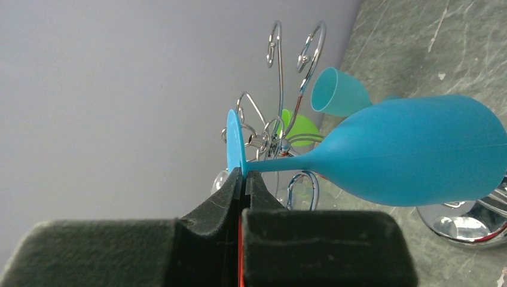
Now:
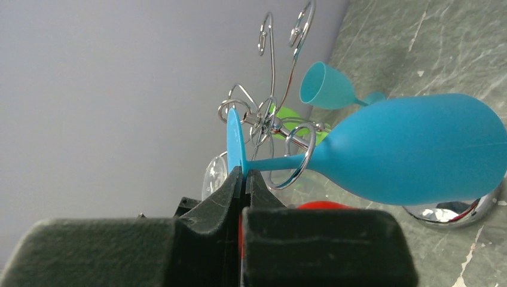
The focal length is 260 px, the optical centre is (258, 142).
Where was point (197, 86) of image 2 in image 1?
[206, 94]
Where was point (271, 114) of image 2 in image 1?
[278, 137]
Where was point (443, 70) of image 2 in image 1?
[467, 73]
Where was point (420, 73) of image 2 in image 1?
[441, 76]
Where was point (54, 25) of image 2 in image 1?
[64, 39]
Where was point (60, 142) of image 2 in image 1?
[73, 154]
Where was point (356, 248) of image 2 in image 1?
on the gripper
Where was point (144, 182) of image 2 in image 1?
[157, 190]
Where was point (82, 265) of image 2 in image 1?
on the gripper
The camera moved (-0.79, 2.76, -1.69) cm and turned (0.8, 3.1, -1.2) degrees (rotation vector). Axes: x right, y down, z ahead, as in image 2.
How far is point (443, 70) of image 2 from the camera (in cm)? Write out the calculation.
Same point in image 1: (467, 73)
Lens distortion: small
Without the rotation = (467, 73) rotated by (-0.8, -3.1, 1.2) degrees = (445, 84)
Disparity in y = 84 - 70 = 14 px
Pixels from centre = 84 - 142 = -58 px
Depth = (focal length * move down - pixels from centre * move ahead) / disparity = (260 * 2.76 - (-58) * (-1.69)) / 14 = (717.6 - 98.02) / 14 = 619.58 / 14 = 44.3 cm
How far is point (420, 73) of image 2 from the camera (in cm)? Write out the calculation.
Same point in image 1: (441, 76)
Lens distortion: small
Without the rotation = (441, 76) rotated by (-0.8, -3.1, 1.2) degrees = (421, 86)
Disparity in y = 86 - 73 = 13 px
Pixels from centre = 86 - 142 = -56 px
Depth = (focal length * move down - pixels from centre * move ahead) / disparity = (260 * 2.76 - (-56) * (-1.69)) / 13 = (717.6 - 94.64) / 13 = 622.96 / 13 = 47.9 cm
